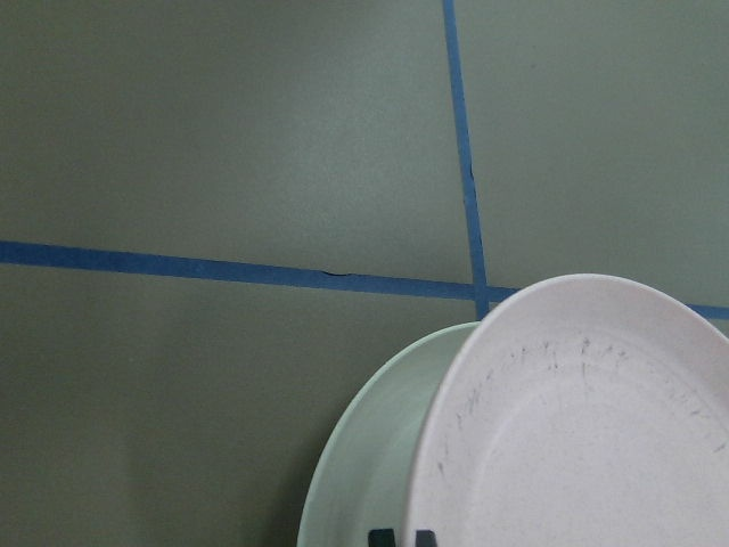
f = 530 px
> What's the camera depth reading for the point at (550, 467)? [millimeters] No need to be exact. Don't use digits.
Two hundred eleven millimetres
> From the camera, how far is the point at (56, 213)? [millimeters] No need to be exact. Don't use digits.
Two hundred forty-one millimetres
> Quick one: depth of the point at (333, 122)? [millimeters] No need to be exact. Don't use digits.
Three hundred fifteen millimetres
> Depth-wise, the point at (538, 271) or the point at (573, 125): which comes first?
The point at (538, 271)
